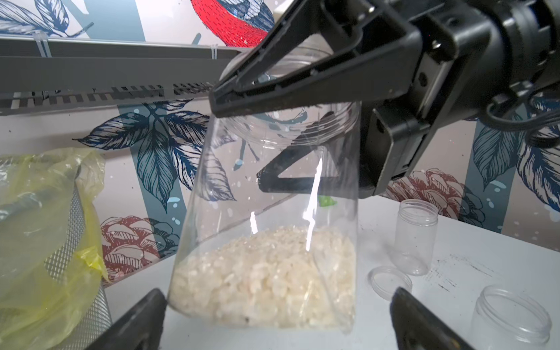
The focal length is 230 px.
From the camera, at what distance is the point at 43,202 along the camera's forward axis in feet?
0.481

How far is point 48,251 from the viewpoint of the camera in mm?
145

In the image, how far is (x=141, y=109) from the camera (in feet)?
1.557

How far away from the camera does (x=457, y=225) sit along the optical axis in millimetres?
575

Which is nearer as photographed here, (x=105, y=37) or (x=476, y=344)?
(x=476, y=344)

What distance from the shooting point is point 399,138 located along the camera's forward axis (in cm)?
10.8

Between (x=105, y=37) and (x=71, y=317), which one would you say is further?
(x=105, y=37)

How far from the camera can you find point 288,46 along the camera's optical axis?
0.345 ft

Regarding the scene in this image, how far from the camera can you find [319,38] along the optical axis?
0.366 feet

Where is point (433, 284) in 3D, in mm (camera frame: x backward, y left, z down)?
(-420, -277, 186)

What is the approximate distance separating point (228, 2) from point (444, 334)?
67.5cm

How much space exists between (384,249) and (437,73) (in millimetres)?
494

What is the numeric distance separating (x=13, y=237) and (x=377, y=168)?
21.4cm

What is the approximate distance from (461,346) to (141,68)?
402mm

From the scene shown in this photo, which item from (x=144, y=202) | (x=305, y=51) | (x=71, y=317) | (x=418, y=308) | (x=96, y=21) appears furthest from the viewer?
(x=144, y=202)

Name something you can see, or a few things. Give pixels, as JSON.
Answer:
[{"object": "wide jar", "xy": [269, 188]}]

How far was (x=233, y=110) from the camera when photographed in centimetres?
9.6

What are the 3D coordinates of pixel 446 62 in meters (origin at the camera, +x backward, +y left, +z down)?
(-0.084, -0.062, -0.039)
